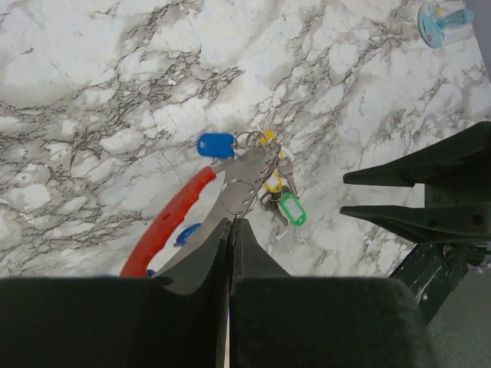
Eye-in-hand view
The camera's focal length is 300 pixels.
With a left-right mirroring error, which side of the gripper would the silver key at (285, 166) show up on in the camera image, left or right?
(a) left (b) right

a

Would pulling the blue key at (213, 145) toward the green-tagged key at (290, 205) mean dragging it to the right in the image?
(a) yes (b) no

a

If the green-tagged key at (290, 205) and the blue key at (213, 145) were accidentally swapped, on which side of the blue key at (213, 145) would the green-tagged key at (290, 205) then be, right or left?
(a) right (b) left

b

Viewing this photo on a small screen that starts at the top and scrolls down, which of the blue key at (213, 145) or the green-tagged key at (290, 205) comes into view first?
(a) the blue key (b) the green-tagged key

a

